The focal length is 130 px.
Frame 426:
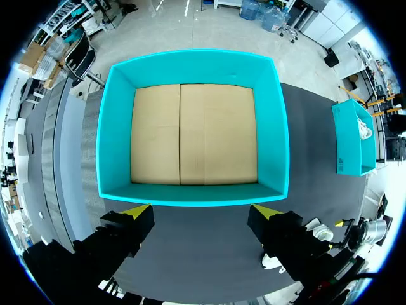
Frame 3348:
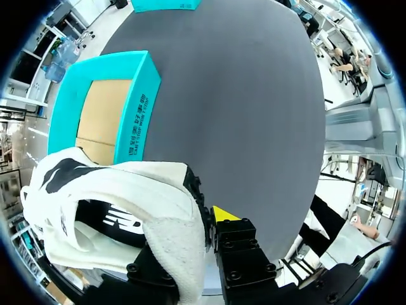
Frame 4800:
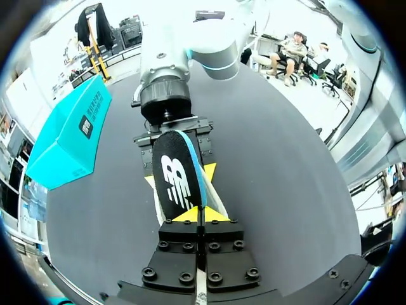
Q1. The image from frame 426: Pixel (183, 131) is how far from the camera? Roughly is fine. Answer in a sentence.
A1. The depth of pixel (183, 131) is 344 millimeters.

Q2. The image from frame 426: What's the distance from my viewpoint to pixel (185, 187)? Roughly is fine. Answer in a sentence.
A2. The depth of pixel (185, 187) is 315 millimeters.

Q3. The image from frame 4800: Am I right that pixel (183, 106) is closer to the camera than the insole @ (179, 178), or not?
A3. No

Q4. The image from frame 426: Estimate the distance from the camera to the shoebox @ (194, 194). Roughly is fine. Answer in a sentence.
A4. Along the camera's viewing axis, the shoebox @ (194, 194) is 257 millimeters out.

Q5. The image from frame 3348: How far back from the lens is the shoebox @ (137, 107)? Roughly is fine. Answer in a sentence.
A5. Measured from the camera, the shoebox @ (137, 107) is 244 millimeters away.

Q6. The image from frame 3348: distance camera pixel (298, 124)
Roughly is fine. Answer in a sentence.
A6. Seen from the camera, pixel (298, 124) lies at a depth of 372 millimeters.

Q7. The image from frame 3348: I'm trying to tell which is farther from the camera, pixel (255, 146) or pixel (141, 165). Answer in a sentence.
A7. Ranking pixel (255, 146) and pixel (141, 165) by depth, the farther comes out as pixel (255, 146).

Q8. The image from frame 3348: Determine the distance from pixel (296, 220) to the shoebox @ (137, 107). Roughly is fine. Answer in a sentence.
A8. The segment joining pixel (296, 220) and the shoebox @ (137, 107) has a length of 659 millimeters.

